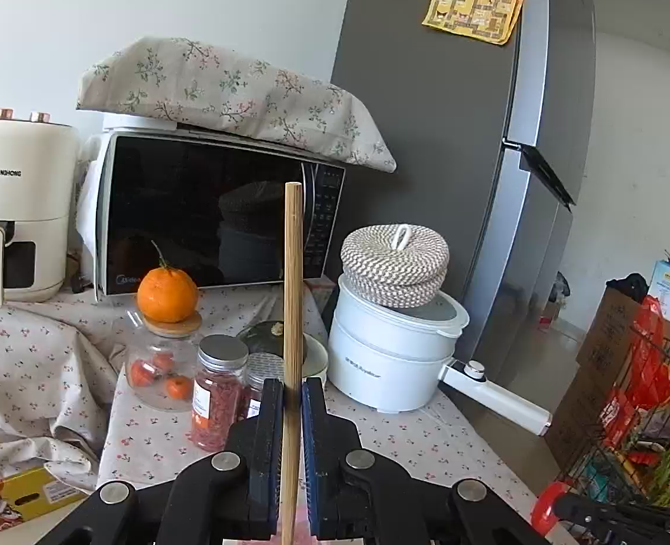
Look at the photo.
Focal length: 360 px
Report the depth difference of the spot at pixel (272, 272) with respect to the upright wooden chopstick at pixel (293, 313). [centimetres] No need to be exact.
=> ~57 centimetres
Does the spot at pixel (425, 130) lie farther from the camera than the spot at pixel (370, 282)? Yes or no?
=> yes
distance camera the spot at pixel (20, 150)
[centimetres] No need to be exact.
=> ~34 centimetres
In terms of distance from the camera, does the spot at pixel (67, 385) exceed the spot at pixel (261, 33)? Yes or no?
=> no
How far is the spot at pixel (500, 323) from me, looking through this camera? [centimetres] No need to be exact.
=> ~82 centimetres
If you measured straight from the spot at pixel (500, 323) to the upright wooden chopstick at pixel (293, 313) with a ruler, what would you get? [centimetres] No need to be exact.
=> ~82 centimetres
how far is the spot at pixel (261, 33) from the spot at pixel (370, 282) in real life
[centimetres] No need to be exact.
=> ~76 centimetres
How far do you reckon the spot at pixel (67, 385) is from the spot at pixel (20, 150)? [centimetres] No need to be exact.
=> ~38 centimetres
